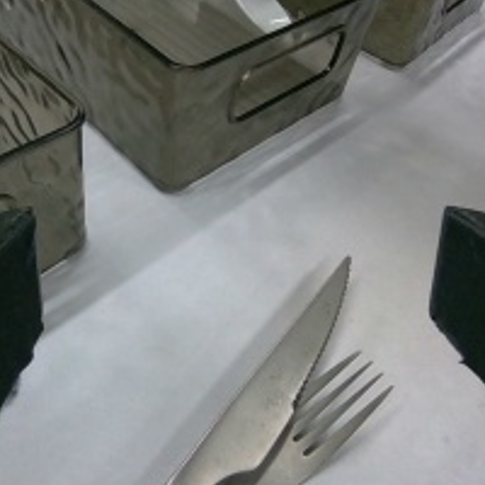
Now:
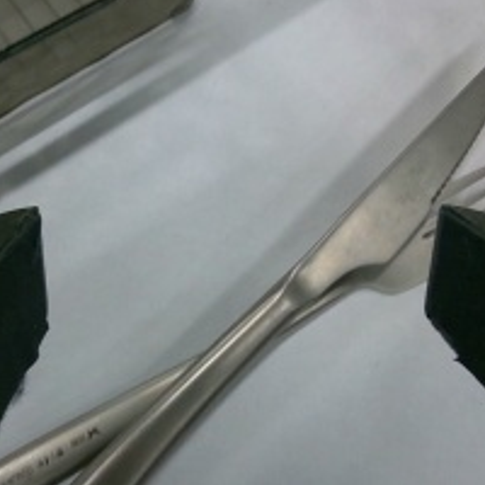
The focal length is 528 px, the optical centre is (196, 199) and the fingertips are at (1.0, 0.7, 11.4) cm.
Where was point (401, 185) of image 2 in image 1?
[263, 392]
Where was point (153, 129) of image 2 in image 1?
[46, 358]
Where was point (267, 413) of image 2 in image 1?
out of view
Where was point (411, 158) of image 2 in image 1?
[269, 368]
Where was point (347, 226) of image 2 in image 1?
[215, 437]
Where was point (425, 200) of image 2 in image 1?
[287, 403]
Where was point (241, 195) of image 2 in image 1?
[123, 413]
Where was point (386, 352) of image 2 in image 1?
out of view
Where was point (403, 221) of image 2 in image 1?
[267, 427]
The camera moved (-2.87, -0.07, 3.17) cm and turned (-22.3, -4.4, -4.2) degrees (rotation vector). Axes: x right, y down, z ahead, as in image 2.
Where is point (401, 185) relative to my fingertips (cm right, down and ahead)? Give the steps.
In image 1: (263, 392)
Lens distortion: small
Without the rotation = (263, 392) rotated by (22.3, 4.4, 4.2) degrees = (293, 185)
Parallax in x = 293 - 401 = -108 px
Pixels from centre = 293 - 196 = 97 px
Depth = (focal length * move right - pixels from centre * move ahead) / parallax = (528 * (-2.87) - 97 * 3.17) / (-108) = (-1515.36 - 307.49) / (-108) = -1822.85 / (-108) = 16.9 cm
Right of the camera = (x - centre x) * depth / focal length = (401 - 196) * 16.9 / 528 = 6.6 cm
Down from the camera = (y - centre y) * depth / focal length = (185 - 199) * 16.9 / 528 = -0.4 cm
Offset = (right, down, depth) - fingertips = (6.6, -0.4, 16.9) - (1.0, 0.7, 11.4) = (5.6, -1.1, 5.5) cm
Would the fingertips close on that exact spot? no
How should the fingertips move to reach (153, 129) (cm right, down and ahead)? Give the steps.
In image 1: (46, 358)
Lens distortion: small
Without the rotation = (46, 358) rotated by (22.3, 4.4, 4.2) degrees = (90, 138)
Parallax in x = 90 - 153 = -63 px
Pixels from centre = 90 - 196 = -106 px
Depth = (focal length * move right - pixels from centre * move ahead) / parallax = (528 * (-2.87) - (-106) * 3.17) / (-63) = (-1515.36 - (-336.02)) / (-63) = -1179.34 / (-63) = 18.7 cm
Right of the camera = (x - centre x) * depth / focal length = (153 - 196) * 18.7 / 528 = -1.5 cm
Down from the camera = (y - centre y) * depth / focal length = (129 - 199) * 18.7 / 528 = -2.5 cm
Offset = (right, down, depth) - fingertips = (-1.5, -2.5, 18.7) - (1.0, 0.7, 11.4) = (-2.5, -3.2, 7.3) cm
Would the fingertips close on that exact spot? no
